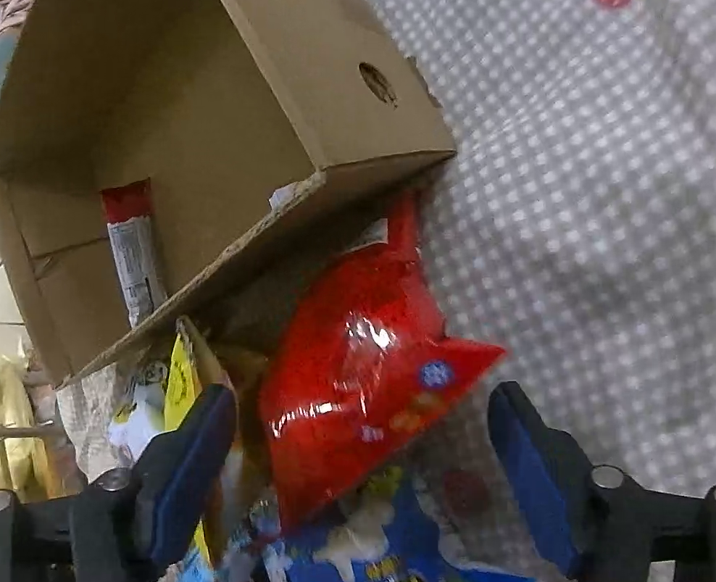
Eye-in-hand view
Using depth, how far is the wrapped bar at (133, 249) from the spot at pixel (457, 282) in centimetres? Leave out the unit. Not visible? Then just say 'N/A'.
21.5
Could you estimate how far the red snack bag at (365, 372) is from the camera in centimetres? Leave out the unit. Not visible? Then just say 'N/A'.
11.4
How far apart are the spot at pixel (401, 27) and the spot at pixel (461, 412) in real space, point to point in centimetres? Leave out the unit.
16.8
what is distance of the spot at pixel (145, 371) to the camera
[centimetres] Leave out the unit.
22.7
